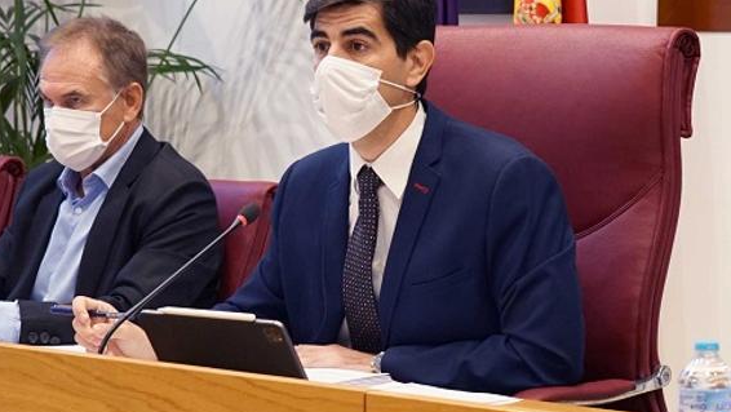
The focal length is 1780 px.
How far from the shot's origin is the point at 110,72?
3.40m

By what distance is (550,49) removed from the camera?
119 inches

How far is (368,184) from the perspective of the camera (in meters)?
2.95

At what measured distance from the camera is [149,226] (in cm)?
328

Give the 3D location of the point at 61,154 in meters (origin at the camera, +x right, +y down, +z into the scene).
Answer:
(-0.57, -0.10, 3.36)

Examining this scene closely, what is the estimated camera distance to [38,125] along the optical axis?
15.8 feet

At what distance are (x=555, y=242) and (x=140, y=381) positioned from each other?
85cm

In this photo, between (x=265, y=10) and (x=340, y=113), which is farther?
(x=265, y=10)

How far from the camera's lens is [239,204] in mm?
3332

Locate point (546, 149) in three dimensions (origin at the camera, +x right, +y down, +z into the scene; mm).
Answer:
(308, -96, 3003)

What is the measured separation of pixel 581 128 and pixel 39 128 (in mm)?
2193

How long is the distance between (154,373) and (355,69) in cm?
87

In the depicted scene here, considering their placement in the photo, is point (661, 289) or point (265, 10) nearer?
point (661, 289)

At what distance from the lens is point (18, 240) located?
3.50 m

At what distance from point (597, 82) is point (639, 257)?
30 centimetres

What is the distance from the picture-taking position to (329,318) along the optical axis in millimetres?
2944

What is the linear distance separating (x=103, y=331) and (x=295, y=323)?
454 millimetres

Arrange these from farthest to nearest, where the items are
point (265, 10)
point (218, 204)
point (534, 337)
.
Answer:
point (265, 10) → point (218, 204) → point (534, 337)

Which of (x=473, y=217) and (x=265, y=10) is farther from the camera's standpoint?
(x=265, y=10)

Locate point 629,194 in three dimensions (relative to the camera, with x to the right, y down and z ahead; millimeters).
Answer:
(441, -19, 2952)

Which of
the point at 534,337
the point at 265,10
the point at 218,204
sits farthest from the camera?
the point at 265,10

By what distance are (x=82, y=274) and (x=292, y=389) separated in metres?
1.33

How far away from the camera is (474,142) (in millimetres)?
2885
